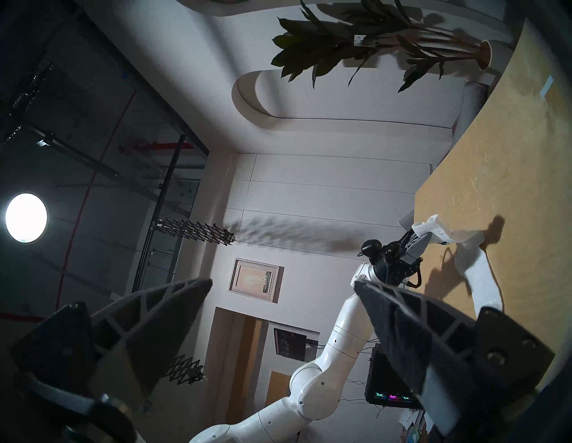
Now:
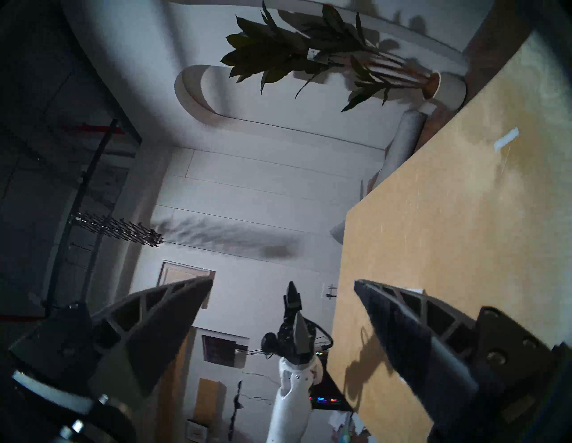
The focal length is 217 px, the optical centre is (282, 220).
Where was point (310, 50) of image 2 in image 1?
[356, 36]
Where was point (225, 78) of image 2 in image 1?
[278, 80]
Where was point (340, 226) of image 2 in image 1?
[409, 214]
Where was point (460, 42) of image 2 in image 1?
[497, 12]
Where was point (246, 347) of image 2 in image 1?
[316, 342]
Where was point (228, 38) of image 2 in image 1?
[274, 40]
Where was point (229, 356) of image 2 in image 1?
[300, 350]
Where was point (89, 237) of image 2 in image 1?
[169, 241]
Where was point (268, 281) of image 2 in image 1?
[336, 276]
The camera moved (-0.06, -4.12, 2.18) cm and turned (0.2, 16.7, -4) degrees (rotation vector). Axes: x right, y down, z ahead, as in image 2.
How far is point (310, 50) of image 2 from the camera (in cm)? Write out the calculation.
Same point in image 1: (356, 36)
Lens distortion: too large to triangulate
Depth by eye ≈ 118.7 cm
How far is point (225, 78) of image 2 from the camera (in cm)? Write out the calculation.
Same point in image 1: (278, 80)
Lens distortion: too large to triangulate
Depth by eye ≈ 184.3 cm
